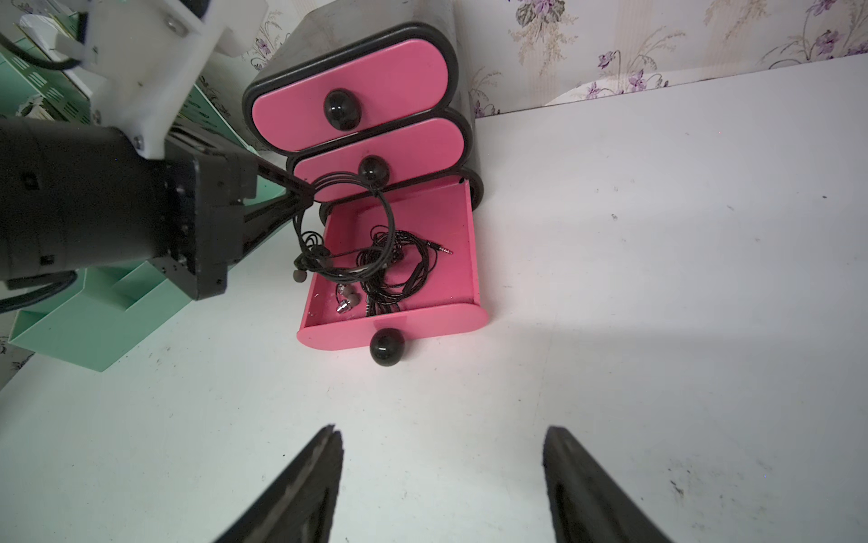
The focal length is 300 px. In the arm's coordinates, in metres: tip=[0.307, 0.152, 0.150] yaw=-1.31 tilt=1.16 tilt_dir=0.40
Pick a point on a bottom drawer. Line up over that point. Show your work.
Bottom drawer: at (444, 310)
Where the gripper would land: (500, 490)
Gap right in the image ≈ -0.027 m
Gap up in the image ≈ 0.113 m
Image right, in the arm's axes = (cos(yaw), sin(yaw)) = (cos(-1.31), sin(-1.31)) = (0.258, -0.966)
Image up, in the arm's axes = (-sin(yaw), cos(yaw)) = (0.966, 0.258)
Move = gap right · image right + gap up · image up = -0.027 · (0.258, -0.966) + 0.113 · (0.966, 0.258) = (0.102, 0.055) m
Goal = tip + move = (0.307, 0.152) + (0.102, 0.055) = (0.409, 0.207) m
Length of the move = √(0.102² + 0.055²) = 0.116 m
Lined up already (within 0.02 m)? 0.116 ≥ 0.02, so no
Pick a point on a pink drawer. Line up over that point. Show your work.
Pink drawer: at (396, 80)
Where the gripper would land: (500, 490)
Gap right in the image ≈ -0.034 m
Gap up in the image ≈ 0.248 m
Image right, in the arm's axes = (cos(yaw), sin(yaw)) = (cos(-1.31), sin(-1.31)) = (0.258, -0.966)
Image up, in the arm's axes = (-sin(yaw), cos(yaw)) = (0.966, 0.258)
Move = gap right · image right + gap up · image up = -0.034 · (0.258, -0.966) + 0.248 · (0.966, 0.258) = (0.231, 0.097) m
Goal = tip + move = (0.307, 0.152) + (0.231, 0.097) = (0.538, 0.249) m
Length of the move = √(0.231² + 0.097²) = 0.251 m
Lined up already (within 0.02 m)? 0.251 ≥ 0.02, so no
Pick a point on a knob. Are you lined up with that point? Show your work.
Knob: at (342, 106)
Where the gripper would land: (500, 490)
Gap right in the image ≈ -0.079 m
Gap up in the image ≈ 0.228 m
Image right, in the arm's axes = (cos(yaw), sin(yaw)) = (cos(-1.31), sin(-1.31)) = (0.258, -0.966)
Image up, in the arm's axes = (-sin(yaw), cos(yaw)) = (0.966, 0.258)
Move = gap right · image right + gap up · image up = -0.079 · (0.258, -0.966) + 0.228 · (0.966, 0.258) = (0.200, 0.135) m
Goal = tip + move = (0.307, 0.152) + (0.200, 0.135) = (0.507, 0.287) m
Length of the move = √(0.200² + 0.135²) = 0.241 m
Lined up (within 0.02 m)? 0.241 ≥ 0.02, so no
